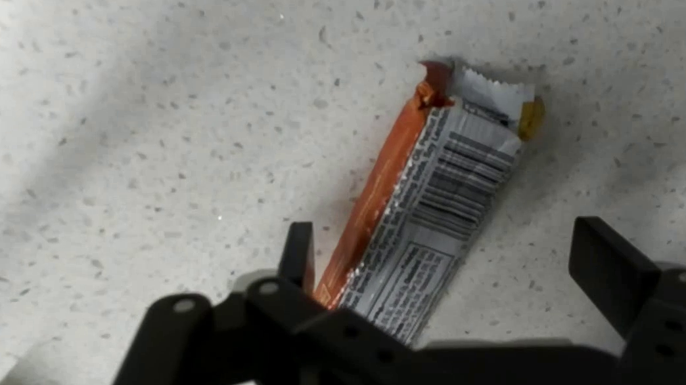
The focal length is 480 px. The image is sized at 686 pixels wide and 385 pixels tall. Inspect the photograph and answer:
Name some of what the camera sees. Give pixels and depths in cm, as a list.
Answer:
- orange bar (424, 209): 15.3 cm
- counter (125, 151): 16.1 cm

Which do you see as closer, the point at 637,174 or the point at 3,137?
the point at 3,137

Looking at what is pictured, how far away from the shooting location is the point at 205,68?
154mm

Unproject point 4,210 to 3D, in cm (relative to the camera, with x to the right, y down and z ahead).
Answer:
(-11.3, 0.6, 16.3)

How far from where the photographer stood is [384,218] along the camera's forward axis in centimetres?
15.5

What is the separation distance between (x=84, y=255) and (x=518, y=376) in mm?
151

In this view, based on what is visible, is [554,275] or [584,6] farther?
[554,275]

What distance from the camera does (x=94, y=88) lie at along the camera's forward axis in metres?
0.152

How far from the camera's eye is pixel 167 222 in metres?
0.172

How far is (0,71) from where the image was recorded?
0.147m

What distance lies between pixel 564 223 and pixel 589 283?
0.050 m

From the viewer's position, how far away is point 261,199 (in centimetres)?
17.3

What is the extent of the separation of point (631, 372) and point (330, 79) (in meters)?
0.119

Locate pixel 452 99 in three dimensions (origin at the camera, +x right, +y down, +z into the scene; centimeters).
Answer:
(3.5, -3.0, 15.1)

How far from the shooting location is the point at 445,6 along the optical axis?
6.14 inches

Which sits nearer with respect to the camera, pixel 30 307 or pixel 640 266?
pixel 640 266

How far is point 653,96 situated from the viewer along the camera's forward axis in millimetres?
177

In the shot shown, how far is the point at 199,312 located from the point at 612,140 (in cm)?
16.1
